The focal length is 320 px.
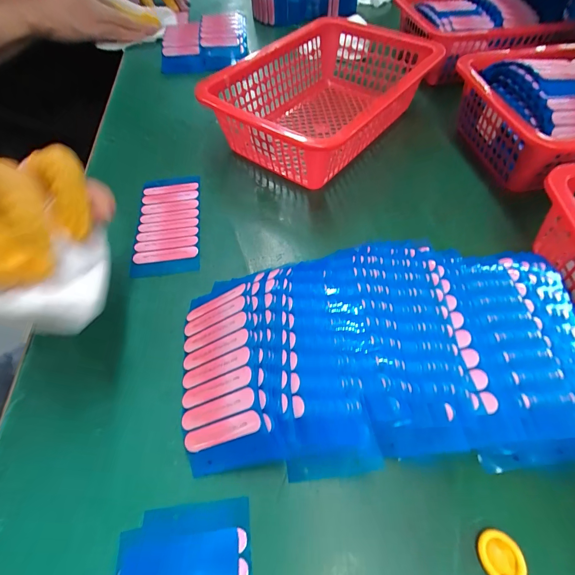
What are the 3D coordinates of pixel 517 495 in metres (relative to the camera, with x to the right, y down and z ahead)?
(0.121, 0.109, 0.169)

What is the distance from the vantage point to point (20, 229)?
14.4cm

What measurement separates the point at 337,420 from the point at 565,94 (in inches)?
12.05

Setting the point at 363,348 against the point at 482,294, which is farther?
the point at 482,294

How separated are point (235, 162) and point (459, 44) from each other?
11.18 inches

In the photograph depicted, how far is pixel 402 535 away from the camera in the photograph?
0.531 ft

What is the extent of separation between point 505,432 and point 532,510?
47 millimetres

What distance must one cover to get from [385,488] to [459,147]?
34.3 cm

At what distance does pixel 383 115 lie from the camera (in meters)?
0.319

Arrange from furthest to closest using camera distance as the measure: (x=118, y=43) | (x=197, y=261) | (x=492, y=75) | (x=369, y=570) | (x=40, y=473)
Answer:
1. (x=118, y=43)
2. (x=492, y=75)
3. (x=197, y=261)
4. (x=40, y=473)
5. (x=369, y=570)

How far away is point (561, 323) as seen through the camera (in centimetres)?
18.8

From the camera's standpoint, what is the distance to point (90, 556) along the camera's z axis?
0.158 metres

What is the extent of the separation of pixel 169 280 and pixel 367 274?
0.151 metres

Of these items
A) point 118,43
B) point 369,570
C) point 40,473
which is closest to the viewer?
point 369,570

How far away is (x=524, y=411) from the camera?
0.536ft

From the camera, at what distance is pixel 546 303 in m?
0.194

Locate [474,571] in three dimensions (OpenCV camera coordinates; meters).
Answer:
(0.089, 0.135, 0.153)

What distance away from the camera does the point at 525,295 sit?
199mm

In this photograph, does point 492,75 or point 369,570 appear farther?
point 492,75

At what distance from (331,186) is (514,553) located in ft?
0.897

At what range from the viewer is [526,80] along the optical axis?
0.265 m

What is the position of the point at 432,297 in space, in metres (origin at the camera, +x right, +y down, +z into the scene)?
(0.089, 0.006, 0.197)
